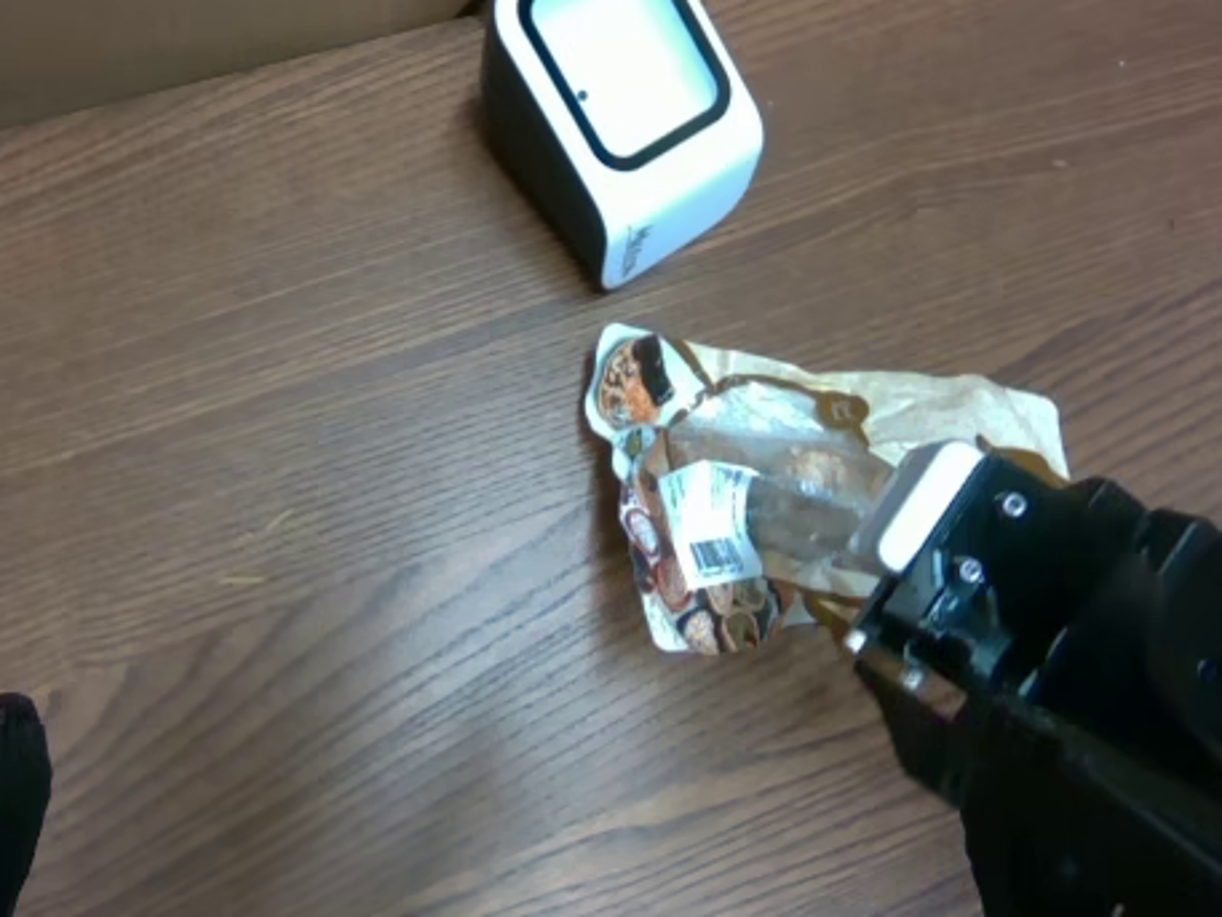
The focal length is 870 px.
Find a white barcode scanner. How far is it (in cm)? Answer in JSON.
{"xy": [624, 124], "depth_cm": 35.2}
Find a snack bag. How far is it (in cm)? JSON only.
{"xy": [736, 584], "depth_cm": 33.4}
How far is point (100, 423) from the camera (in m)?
0.37
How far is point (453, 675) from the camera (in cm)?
35.3
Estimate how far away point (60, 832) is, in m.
0.08
